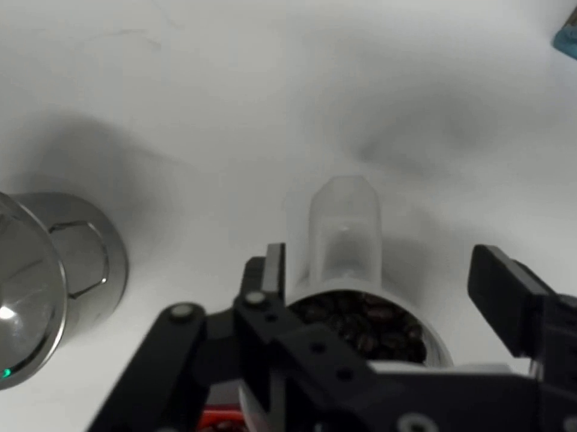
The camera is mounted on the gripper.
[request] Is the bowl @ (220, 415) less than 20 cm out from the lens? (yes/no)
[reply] No.
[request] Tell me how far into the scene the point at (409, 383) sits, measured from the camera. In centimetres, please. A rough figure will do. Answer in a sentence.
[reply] Along the camera's viewing axis, the point at (409, 383) is 9 cm out.
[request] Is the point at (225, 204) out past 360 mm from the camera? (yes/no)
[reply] No.
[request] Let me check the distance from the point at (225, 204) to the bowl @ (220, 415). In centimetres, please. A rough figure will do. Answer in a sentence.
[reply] Measured point to point, the point at (225, 204) and the bowl @ (220, 415) are 12 cm apart.
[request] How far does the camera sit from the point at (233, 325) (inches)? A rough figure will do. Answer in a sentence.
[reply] The point at (233, 325) lies at roughly 5 in from the camera.
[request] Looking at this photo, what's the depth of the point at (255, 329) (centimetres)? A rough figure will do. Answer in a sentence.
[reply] From the viewpoint of this photo, the point at (255, 329) is 11 cm away.
